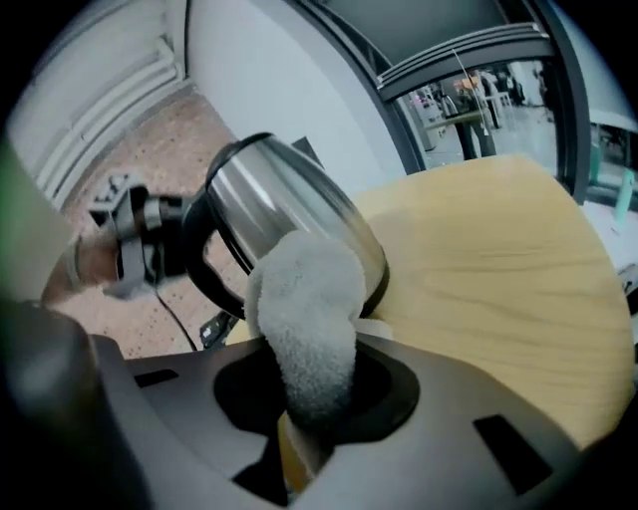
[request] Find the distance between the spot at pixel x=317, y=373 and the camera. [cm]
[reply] 6.3 cm
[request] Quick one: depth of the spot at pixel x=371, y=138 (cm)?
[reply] 54.3 cm
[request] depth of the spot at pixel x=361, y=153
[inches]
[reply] 23.0 in
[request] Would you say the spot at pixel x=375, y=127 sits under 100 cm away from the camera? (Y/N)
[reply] Y
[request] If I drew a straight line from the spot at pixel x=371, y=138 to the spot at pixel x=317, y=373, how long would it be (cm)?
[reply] 77.2 cm
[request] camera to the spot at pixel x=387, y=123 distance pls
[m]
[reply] 0.580 m
